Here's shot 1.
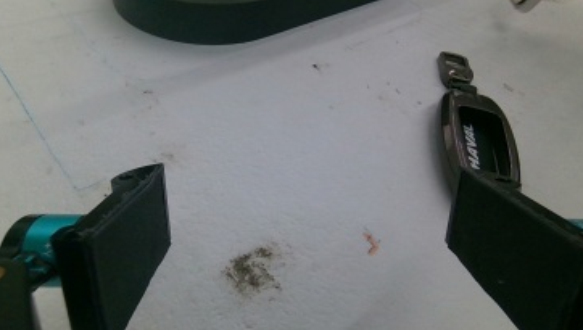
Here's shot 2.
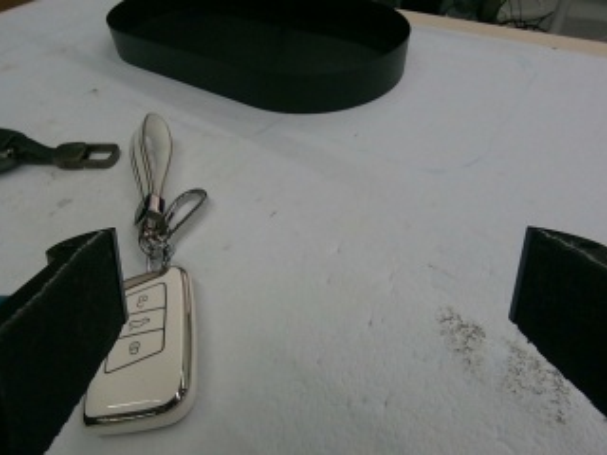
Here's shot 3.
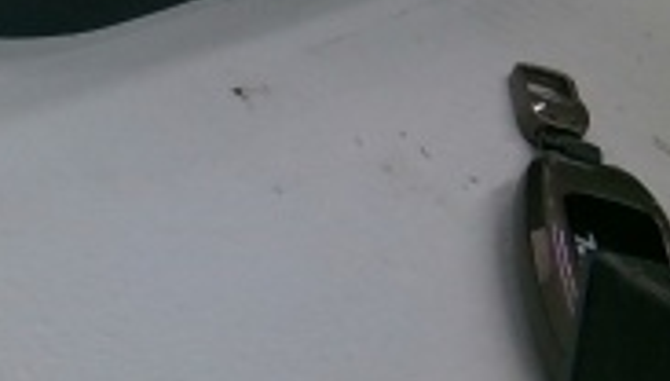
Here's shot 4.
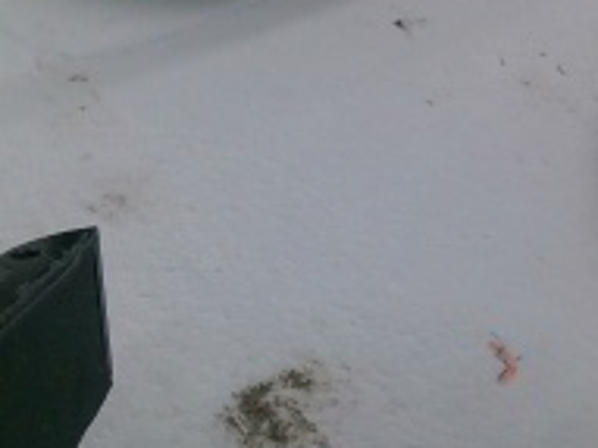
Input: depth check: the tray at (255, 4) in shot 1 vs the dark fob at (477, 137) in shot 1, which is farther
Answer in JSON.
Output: {"result": "tray"}
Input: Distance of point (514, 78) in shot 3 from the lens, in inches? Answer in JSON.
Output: {"result_in": 11.7}
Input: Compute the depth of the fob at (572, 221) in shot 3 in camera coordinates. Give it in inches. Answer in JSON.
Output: {"result_in": 8.9}
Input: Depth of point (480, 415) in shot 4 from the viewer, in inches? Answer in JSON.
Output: {"result_in": 6.0}
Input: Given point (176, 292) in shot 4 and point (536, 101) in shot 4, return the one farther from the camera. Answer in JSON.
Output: {"result": "point (536, 101) in shot 4"}
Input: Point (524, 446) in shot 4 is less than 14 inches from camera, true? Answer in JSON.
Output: {"result": true}
